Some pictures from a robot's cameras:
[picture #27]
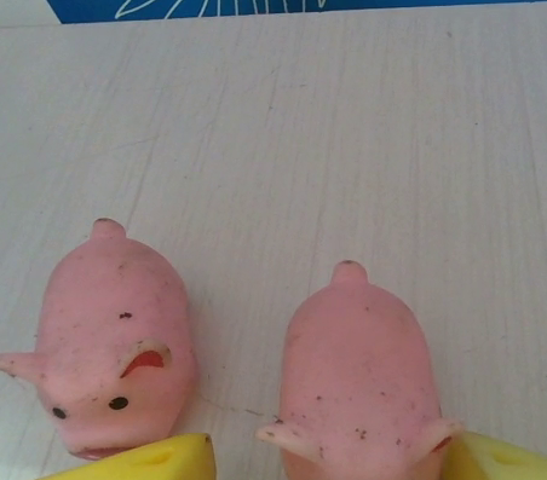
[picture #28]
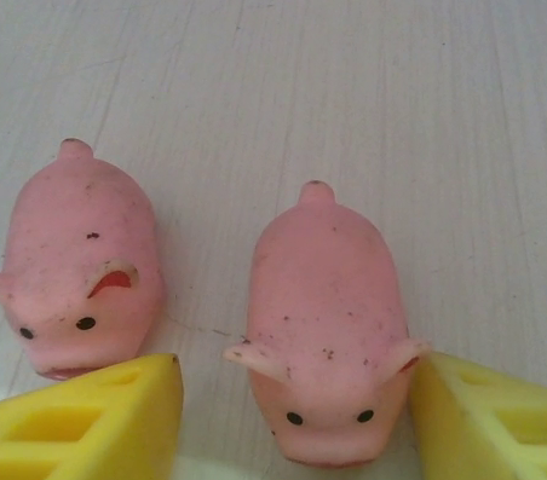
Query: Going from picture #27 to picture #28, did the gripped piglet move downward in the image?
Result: No
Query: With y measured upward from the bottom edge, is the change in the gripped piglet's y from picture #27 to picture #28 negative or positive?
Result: Positive
